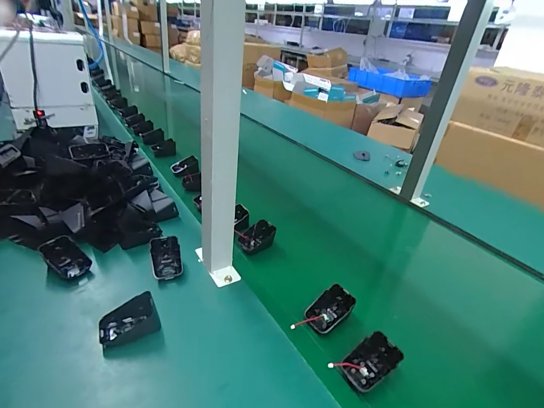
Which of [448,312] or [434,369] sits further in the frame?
[448,312]

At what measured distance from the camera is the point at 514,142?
1.173 metres

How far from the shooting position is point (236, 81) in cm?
120.8

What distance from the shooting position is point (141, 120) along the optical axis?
3.413ft

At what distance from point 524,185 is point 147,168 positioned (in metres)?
1.342

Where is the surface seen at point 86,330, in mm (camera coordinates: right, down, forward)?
(-235, 160, 399)

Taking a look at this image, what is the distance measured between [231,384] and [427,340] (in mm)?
430

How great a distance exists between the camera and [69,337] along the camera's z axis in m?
0.389

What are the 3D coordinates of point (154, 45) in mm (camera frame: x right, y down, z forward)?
(-874, -1177, 2276)

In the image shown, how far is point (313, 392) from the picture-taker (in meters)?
0.367

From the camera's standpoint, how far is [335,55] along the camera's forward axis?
2642mm

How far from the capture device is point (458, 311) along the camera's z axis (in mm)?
628

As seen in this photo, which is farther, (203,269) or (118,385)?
(203,269)

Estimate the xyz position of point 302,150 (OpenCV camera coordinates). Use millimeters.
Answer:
(111, -195, 1108)

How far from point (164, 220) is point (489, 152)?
1298mm

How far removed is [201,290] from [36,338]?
207 mm

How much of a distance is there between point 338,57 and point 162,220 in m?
2.484

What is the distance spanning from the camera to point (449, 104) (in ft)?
2.289

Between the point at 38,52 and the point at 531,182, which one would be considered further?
the point at 531,182

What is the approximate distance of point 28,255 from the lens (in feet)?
1.608

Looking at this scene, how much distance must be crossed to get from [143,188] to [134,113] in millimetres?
572

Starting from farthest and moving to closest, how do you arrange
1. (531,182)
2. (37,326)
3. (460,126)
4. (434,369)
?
(460,126), (531,182), (434,369), (37,326)

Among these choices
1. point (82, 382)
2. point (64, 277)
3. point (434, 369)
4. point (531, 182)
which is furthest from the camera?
point (531, 182)
